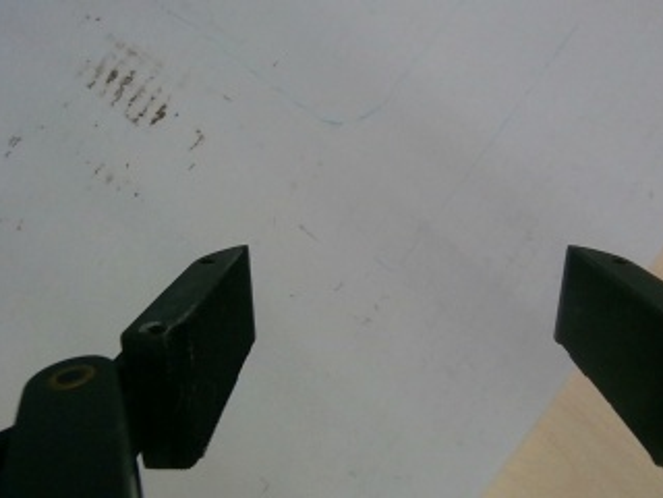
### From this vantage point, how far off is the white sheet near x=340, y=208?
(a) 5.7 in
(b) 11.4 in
b

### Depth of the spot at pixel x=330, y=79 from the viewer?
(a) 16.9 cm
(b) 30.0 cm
b

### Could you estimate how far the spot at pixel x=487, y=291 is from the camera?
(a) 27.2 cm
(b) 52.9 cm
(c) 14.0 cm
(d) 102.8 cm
a

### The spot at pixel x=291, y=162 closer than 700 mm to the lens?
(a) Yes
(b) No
a

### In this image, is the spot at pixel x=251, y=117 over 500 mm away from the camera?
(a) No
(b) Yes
a

